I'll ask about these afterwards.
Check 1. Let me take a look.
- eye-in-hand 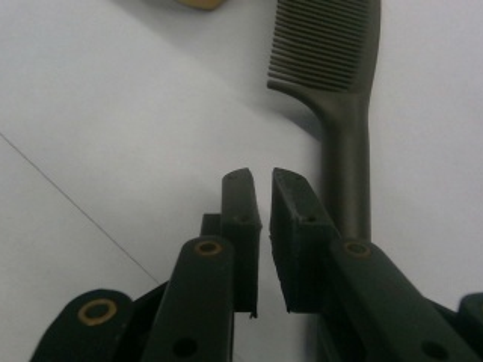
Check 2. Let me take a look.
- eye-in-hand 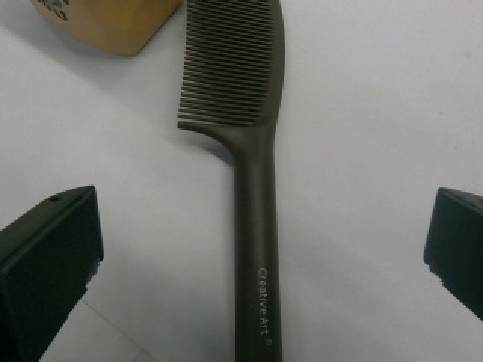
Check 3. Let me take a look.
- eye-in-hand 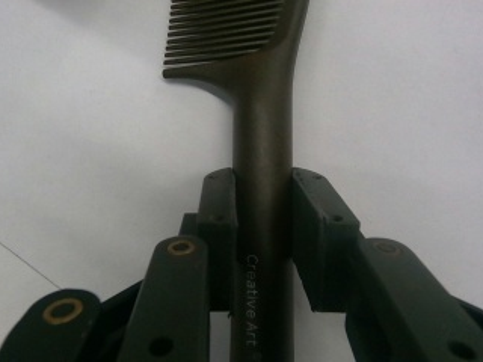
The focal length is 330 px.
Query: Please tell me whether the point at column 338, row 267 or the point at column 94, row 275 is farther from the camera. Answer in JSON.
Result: {"answer": "point at column 94, row 275"}
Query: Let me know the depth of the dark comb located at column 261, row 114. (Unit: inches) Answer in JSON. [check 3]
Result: {"answer_in": 3.5}
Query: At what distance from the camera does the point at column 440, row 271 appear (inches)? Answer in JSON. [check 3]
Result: {"answer_in": 4.2}
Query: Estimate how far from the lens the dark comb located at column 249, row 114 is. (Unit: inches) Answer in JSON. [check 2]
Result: {"answer_in": 5.9}
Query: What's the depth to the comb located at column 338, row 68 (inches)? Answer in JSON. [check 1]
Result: {"answer_in": 5.4}
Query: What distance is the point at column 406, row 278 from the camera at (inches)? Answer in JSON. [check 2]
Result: {"answer_in": 5.8}
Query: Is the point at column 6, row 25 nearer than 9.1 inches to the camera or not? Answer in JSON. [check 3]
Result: {"answer": true}
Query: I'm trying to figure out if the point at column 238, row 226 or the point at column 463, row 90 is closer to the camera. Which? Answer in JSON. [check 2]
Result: {"answer": "point at column 238, row 226"}
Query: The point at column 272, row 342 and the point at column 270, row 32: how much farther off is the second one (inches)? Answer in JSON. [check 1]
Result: {"answer_in": 1.1}
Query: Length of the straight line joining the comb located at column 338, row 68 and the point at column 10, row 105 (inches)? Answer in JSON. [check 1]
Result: {"answer_in": 5.8}
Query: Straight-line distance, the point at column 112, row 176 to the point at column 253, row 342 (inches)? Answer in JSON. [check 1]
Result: {"answer_in": 3.5}
